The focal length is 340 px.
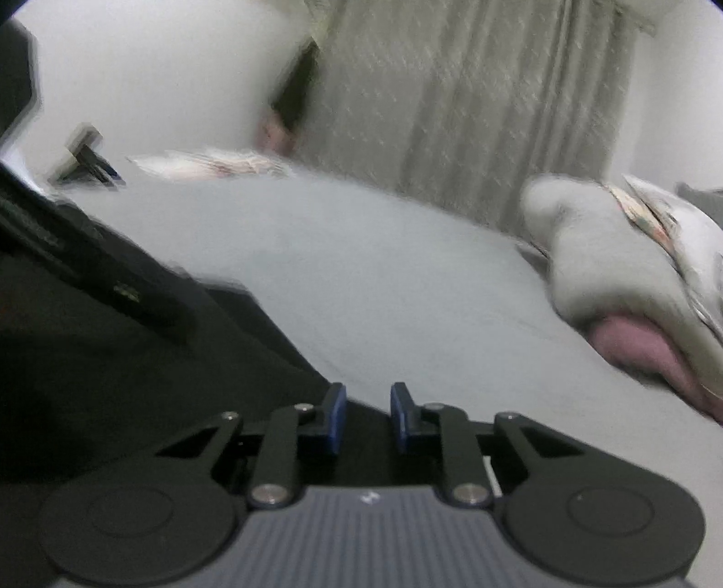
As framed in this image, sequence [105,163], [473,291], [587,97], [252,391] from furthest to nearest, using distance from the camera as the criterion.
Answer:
1. [587,97]
2. [105,163]
3. [473,291]
4. [252,391]

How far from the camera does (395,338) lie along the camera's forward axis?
332 mm

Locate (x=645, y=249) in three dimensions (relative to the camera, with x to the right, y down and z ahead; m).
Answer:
(0.521, -0.092, 0.463)

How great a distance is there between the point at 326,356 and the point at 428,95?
2384mm

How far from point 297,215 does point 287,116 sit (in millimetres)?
1937

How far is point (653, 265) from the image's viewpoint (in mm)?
429

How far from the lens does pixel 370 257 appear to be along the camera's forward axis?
21.41 inches

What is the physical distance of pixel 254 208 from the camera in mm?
651

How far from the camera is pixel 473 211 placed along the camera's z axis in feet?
7.394

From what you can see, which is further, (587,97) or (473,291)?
(587,97)

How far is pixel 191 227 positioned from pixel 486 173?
214.3cm

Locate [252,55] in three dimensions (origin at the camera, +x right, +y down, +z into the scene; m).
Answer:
(-0.744, -1.636, 1.812)

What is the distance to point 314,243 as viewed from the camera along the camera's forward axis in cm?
53.3

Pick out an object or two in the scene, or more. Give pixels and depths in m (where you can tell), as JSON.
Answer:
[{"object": "grey curtain", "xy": [476, 112], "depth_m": 2.030}, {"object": "black garment", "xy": [134, 387]}]

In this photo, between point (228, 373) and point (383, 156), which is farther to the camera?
point (383, 156)

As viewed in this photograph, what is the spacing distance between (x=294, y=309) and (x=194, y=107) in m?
1.970

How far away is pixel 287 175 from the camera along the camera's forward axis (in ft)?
3.867

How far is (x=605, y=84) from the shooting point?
1.639 meters
